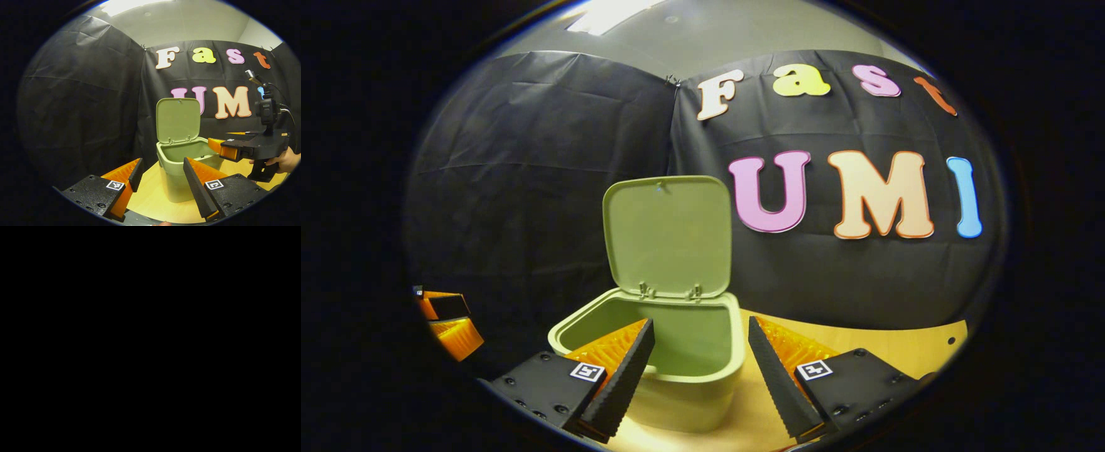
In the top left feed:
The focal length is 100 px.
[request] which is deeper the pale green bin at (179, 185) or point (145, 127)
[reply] That's point (145, 127).
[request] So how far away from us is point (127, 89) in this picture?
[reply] Depth: 81.5 cm.
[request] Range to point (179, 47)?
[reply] 82.8 cm from the camera.
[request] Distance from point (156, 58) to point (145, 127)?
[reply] Estimated: 86.3 cm.
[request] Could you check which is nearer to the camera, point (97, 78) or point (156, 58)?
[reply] Point (97, 78) is closest.
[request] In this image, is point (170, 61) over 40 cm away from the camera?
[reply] yes
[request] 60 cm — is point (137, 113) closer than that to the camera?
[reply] no
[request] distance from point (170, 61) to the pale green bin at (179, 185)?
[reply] approx 107.8 cm
